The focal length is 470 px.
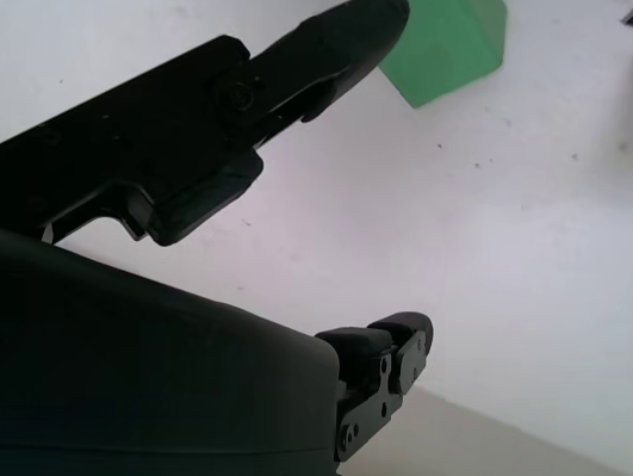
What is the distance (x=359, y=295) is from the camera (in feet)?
1.759

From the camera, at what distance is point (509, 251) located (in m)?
0.385

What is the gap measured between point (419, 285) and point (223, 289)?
11.52 inches

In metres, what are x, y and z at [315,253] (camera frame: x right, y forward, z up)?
(-0.002, 0.493, -0.016)

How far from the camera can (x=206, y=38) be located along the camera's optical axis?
0.301m

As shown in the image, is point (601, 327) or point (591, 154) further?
point (601, 327)

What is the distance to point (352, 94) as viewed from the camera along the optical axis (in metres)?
0.305

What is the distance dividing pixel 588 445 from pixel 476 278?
45.7cm

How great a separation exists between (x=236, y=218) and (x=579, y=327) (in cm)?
34.8

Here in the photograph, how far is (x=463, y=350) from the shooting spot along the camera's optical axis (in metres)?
0.565

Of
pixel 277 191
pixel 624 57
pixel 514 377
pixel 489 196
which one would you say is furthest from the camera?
pixel 514 377

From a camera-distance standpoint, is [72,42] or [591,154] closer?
[591,154]

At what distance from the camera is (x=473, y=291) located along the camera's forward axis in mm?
453

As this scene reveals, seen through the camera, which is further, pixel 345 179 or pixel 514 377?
pixel 514 377

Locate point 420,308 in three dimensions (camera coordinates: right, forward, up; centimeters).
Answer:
(11.2, 51.4, -7.6)

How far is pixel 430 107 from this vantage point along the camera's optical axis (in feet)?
0.958

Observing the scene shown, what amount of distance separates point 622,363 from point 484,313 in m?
0.144

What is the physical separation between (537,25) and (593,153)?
0.094 metres

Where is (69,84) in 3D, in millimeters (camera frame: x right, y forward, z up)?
(-210, 387, 131)

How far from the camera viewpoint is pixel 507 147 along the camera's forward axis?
0.299 meters

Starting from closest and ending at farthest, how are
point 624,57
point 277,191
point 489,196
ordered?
point 624,57 → point 489,196 → point 277,191

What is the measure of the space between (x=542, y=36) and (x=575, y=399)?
0.500 m

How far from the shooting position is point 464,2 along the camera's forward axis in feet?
0.609
